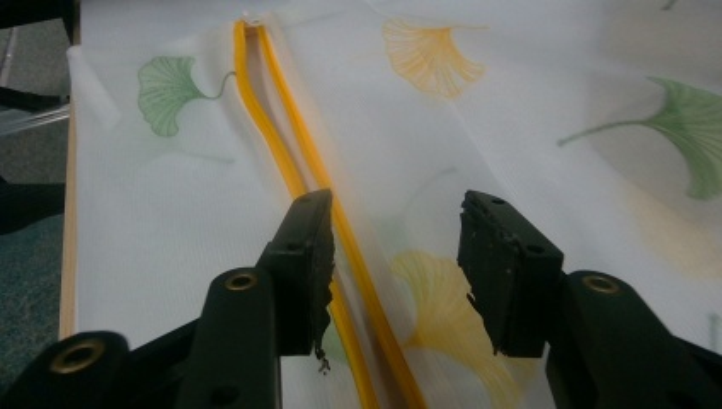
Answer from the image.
### Which is farther away in this picture, point (x=29, y=82) or the zipper at (x=281, y=144)?
point (x=29, y=82)

### From this vantage point, how far off is point (x=515, y=33)? I need it in mm. No need to be exact.
~204 mm

### nearer the camera? point (x=688, y=138) or point (x=504, y=29)
point (x=688, y=138)

### Estimate depth: point (x=19, y=120). I need it in mm. No need to be exact.
~1109 mm

### How long would a straight line from the zipper at (x=281, y=144) to point (x=276, y=138) be? I need it in mm. No need to be exact.
~3 mm

### the depth at point (x=276, y=138)? I need it in mm. No need to be exact.
~168 mm

### Estimate the real-world distance between point (x=29, y=82) and point (x=688, y=138). I need it in mm. No need to be exact.
~1558 mm

### If I drew a straight line from point (x=504, y=29) to point (x=19, y=120), how long would it be? I need it in mm. No need to be exact.
~1438 mm

